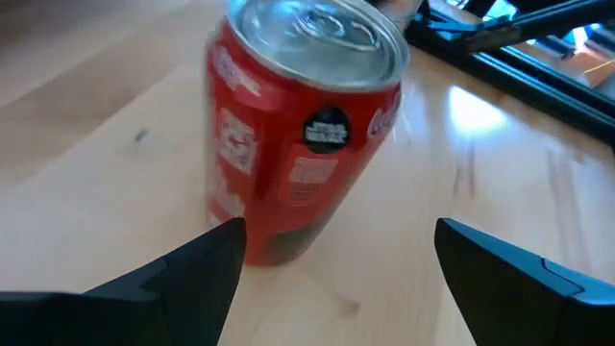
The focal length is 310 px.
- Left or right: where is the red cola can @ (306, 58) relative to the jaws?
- Left
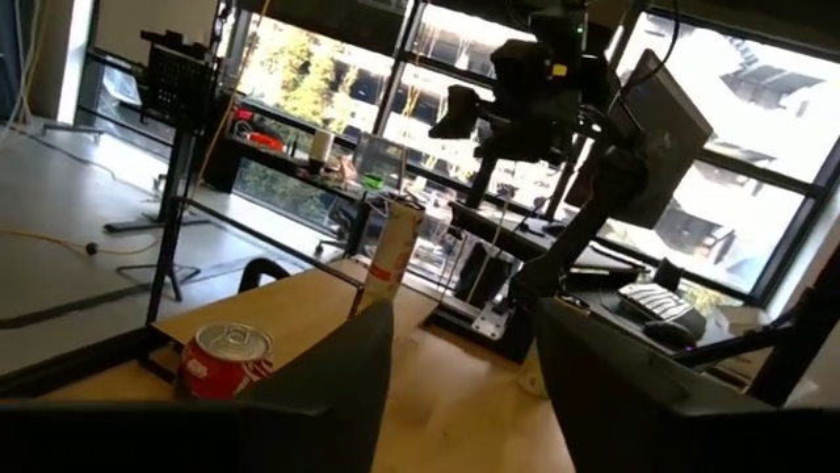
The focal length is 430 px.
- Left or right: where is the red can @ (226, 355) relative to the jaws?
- Left
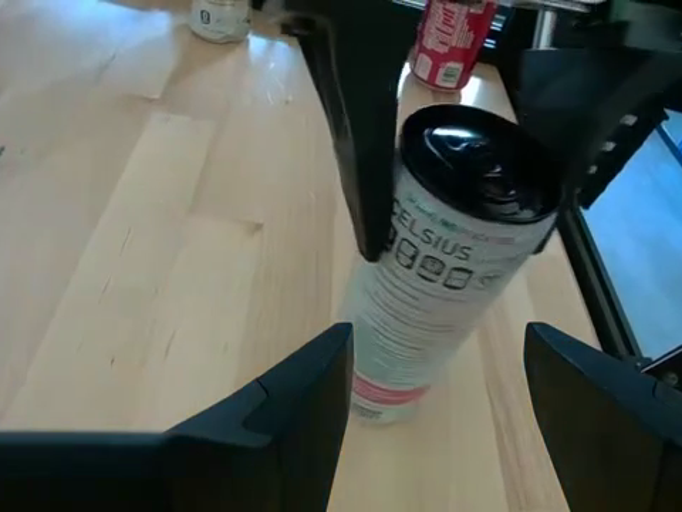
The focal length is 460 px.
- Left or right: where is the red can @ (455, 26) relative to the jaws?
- Right
